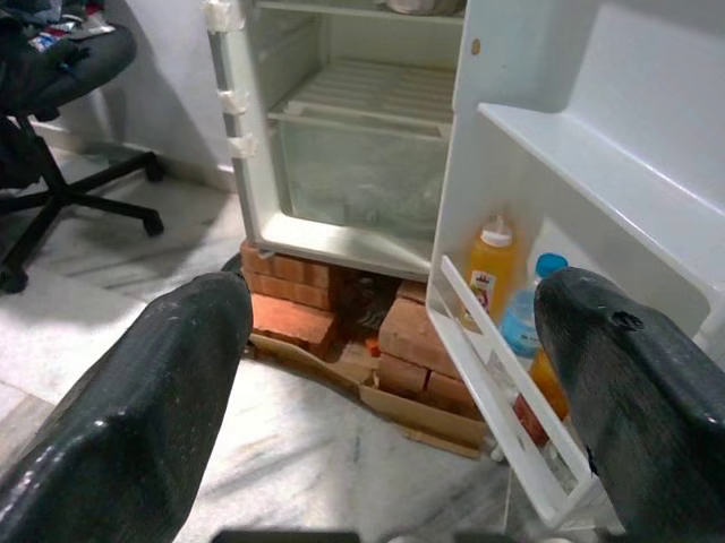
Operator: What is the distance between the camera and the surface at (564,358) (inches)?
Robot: 3.5 in
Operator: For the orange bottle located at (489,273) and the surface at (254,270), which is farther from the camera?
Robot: the surface at (254,270)
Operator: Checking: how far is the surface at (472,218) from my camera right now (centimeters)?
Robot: 58.4 cm
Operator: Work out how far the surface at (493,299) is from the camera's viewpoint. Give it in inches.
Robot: 23.7 in
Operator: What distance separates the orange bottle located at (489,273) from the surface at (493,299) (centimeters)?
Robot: 3.7 cm
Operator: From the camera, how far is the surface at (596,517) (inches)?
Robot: 17.4 in
